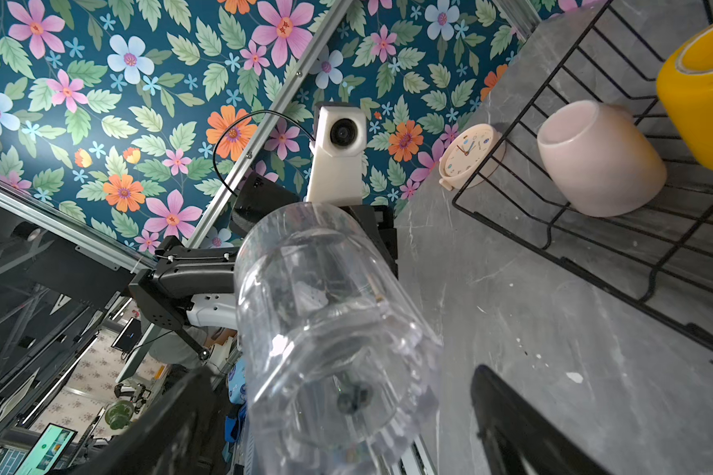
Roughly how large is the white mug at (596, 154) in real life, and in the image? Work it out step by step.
True size ~ 12.1 cm
Edge pixels: (563, 107), (634, 209)
Size in the image = sqrt((634 - 563)**2 + (209 - 107)**2) = 124 px
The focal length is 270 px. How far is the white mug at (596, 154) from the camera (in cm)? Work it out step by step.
Depth = focal length * true size / size in the image = 270 * 12.1 / 124 = 26.3 cm
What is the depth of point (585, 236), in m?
0.32
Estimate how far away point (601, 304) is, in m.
0.29
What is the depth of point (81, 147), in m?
0.62
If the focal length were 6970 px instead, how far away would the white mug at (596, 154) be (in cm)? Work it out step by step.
Depth = focal length * true size / size in the image = 6970 * 12.1 / 124 = 680.1 cm
